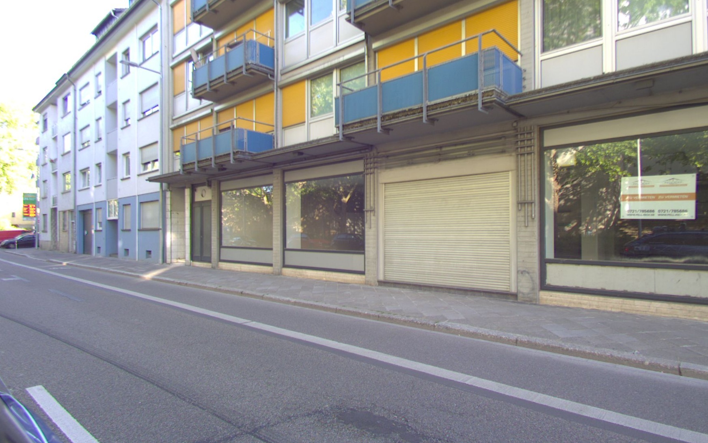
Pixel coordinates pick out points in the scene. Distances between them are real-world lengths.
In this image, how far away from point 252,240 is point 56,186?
27.7 m

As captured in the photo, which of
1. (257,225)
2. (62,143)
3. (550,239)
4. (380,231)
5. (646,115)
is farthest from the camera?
(62,143)

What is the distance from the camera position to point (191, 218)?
56.5ft

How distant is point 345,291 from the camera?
388 inches

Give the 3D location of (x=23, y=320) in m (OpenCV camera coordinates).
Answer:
(-5.84, 1.70, 7.20)

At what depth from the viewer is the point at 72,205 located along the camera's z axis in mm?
29673

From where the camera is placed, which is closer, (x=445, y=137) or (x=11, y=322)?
(x=11, y=322)

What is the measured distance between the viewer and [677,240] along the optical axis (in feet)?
56.6

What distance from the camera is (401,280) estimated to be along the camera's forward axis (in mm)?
10003

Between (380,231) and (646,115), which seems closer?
(646,115)

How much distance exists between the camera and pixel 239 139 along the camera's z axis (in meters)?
12.3

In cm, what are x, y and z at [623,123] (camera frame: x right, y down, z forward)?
(462, -163, 692)

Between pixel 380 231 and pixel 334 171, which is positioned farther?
pixel 334 171

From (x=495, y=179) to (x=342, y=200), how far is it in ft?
43.1

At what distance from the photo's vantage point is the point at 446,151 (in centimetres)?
915

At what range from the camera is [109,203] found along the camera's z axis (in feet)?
80.3

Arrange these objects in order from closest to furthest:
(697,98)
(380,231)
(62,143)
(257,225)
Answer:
(697,98), (380,231), (257,225), (62,143)

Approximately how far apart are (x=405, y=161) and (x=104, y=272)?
14612 millimetres

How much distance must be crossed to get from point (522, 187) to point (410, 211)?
276cm

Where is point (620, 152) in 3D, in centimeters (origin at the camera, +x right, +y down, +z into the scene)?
(542, -136, 819)

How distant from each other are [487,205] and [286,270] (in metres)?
6.96

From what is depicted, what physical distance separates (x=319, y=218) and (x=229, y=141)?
311 inches

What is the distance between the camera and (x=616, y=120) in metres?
6.95
